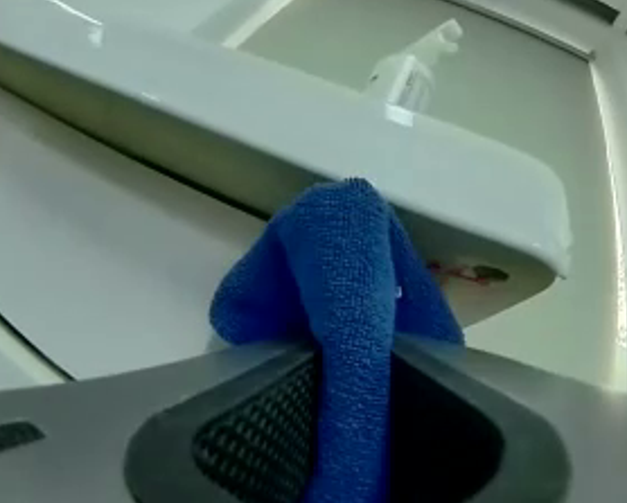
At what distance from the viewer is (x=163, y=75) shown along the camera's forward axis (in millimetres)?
122

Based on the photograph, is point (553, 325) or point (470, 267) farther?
point (553, 325)

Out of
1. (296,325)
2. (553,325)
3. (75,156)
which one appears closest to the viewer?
(296,325)

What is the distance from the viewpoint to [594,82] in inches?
48.21

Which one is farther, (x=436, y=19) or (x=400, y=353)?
(x=436, y=19)

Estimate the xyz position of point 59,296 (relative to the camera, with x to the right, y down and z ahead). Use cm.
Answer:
(-10.4, 2.3, 13.0)

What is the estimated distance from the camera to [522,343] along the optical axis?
2.584 feet

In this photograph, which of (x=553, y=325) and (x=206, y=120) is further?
(x=553, y=325)

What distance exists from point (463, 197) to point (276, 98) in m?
0.078

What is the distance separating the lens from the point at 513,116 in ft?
3.532

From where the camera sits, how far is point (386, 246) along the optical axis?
0.101m

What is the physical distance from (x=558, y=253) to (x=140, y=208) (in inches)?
6.65

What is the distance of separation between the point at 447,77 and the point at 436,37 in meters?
1.048

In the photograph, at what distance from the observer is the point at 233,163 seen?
123 mm

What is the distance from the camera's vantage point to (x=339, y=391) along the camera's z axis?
95mm

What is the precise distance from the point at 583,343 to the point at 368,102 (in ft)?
3.390

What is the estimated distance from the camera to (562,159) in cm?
101.3

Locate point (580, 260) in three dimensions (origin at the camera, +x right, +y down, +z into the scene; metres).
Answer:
(0.811, 0.070, 0.876)

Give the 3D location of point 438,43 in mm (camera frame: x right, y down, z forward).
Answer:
(116, -191, 262)

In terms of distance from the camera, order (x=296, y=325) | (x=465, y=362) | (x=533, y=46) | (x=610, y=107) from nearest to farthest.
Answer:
(x=465, y=362) < (x=296, y=325) < (x=610, y=107) < (x=533, y=46)

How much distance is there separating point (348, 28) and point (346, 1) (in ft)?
0.805

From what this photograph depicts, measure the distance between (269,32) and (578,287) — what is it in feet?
4.644

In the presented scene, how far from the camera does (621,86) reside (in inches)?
40.86
